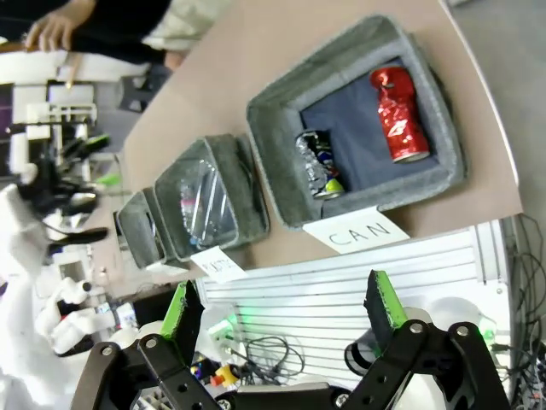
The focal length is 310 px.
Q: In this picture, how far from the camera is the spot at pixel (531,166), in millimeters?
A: The camera is 881 millimeters from the spot at pixel (531,166).
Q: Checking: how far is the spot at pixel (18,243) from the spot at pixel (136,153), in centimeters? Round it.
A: Close to 80 centimeters.
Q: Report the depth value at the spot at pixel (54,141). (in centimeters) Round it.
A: The spot at pixel (54,141) sits about 389 centimeters away.
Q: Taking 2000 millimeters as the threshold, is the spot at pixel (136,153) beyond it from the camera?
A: no
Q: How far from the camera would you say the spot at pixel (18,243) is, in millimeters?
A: The spot at pixel (18,243) sits about 376 millimeters away.
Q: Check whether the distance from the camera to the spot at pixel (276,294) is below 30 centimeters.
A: no
